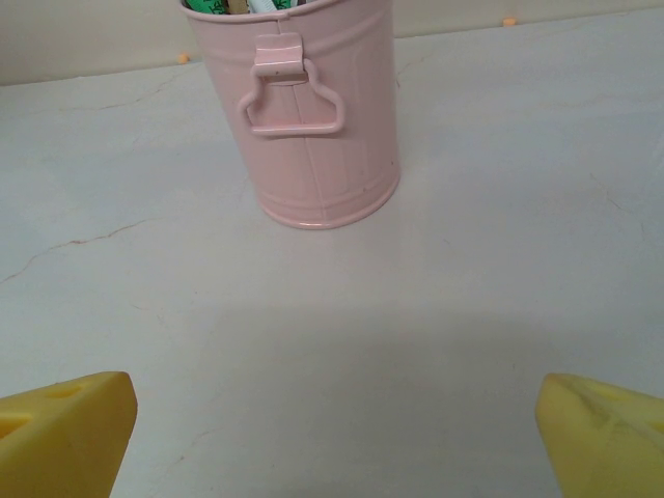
Q1. Tell me how far it is between the spot at pixel [531, 75] and the spot at pixel [242, 74]. (Unit: inches) Digits only.
A1. 9.2

Q2. What distance is the spot at pixel [651, 183] from the camera at? (Unit: inches) Digits only.
A2. 8.5

Q3. In the actual world, the spot at pixel [445, 448] is how far from the spot at pixel [349, 89]? (Unit: inches) Digits only.
A3. 5.8

Q4. The spot at pixel [210, 389] to the spot at pixel [589, 394], how far? (Unit: inches) Digits only.
A4. 5.9

Q5. Need depth of the spot at pixel [210, 389] from the camera. (Unit: inches) Digits only.
A5. 7.1

